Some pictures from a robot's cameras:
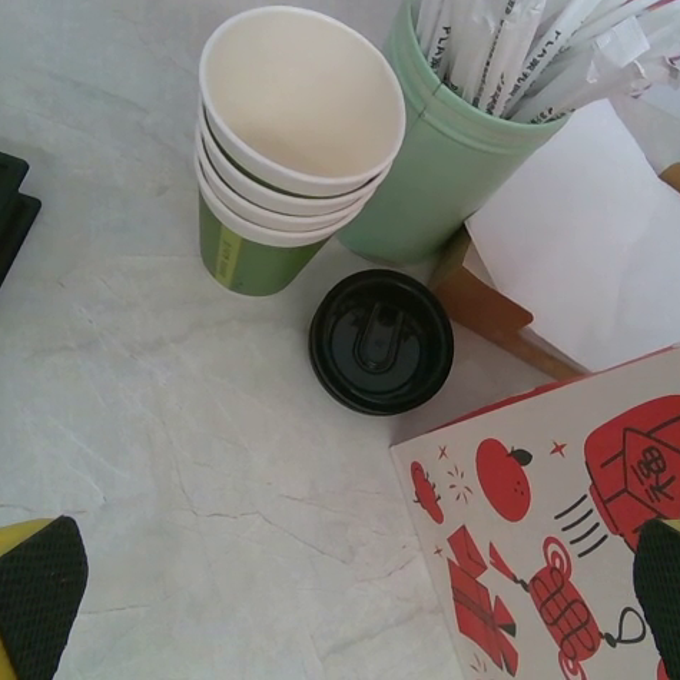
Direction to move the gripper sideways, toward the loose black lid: right.
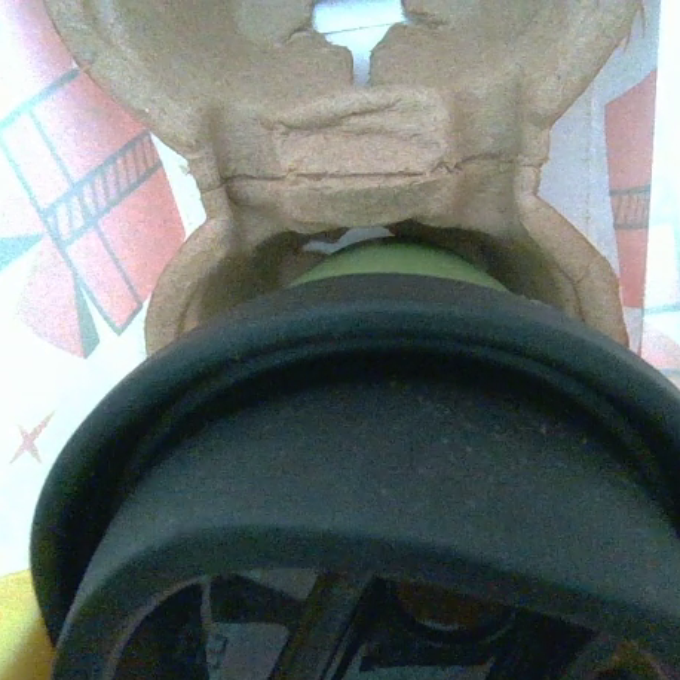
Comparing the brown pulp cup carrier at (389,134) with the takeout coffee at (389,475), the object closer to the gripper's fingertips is the takeout coffee.
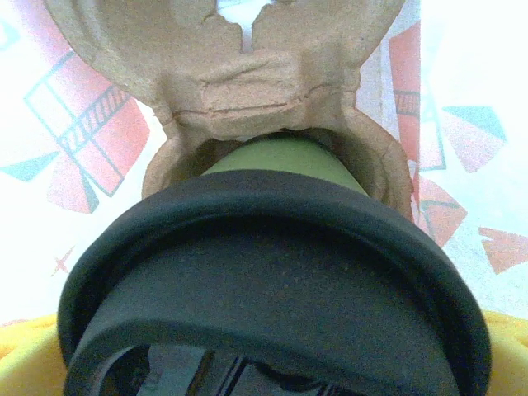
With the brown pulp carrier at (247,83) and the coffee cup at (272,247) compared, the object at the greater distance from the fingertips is the brown pulp carrier.
